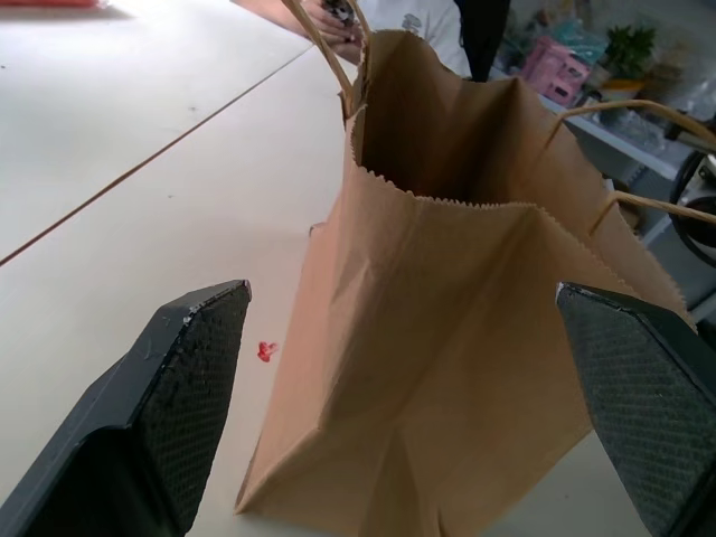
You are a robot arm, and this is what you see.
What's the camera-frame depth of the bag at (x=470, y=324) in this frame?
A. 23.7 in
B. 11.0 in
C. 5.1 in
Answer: C.
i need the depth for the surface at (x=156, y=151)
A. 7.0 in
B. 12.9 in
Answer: B.
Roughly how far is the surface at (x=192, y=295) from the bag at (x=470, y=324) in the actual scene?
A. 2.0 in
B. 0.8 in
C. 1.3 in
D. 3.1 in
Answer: D.
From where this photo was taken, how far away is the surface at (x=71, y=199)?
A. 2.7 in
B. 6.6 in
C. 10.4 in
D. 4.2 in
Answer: C.
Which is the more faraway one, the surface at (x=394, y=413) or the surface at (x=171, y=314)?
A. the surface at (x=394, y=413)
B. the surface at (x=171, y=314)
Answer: A.
